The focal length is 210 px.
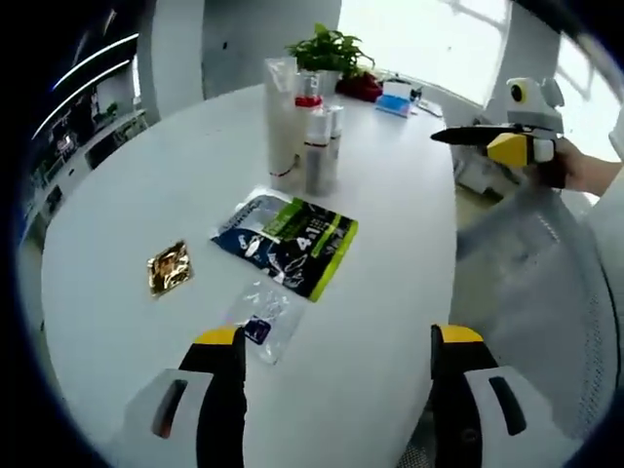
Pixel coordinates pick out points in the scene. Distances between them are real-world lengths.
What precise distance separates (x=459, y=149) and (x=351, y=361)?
7.144 ft

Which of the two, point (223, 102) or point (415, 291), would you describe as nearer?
point (415, 291)

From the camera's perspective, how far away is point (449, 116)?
1.552 m

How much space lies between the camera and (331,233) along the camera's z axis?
0.247 meters

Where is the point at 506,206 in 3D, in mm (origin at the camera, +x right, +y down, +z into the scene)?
(238, -47, 205)

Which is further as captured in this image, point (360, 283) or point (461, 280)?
point (461, 280)

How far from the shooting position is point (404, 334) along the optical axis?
0.180 metres

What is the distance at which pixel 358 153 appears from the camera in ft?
1.301

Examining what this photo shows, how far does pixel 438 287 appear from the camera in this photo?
0.714 feet

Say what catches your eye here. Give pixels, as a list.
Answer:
- white table (127, 195)

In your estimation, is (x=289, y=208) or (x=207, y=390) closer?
(x=207, y=390)

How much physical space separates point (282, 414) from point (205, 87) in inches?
148.29

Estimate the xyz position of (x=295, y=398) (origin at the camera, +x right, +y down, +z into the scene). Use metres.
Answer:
(-0.031, 0.133, 0.134)

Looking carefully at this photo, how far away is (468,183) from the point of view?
1.751 meters

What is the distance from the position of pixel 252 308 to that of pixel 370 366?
0.123m

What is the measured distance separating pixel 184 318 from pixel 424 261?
11.11 inches

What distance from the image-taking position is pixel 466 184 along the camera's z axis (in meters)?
1.769

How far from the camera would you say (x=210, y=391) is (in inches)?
2.03
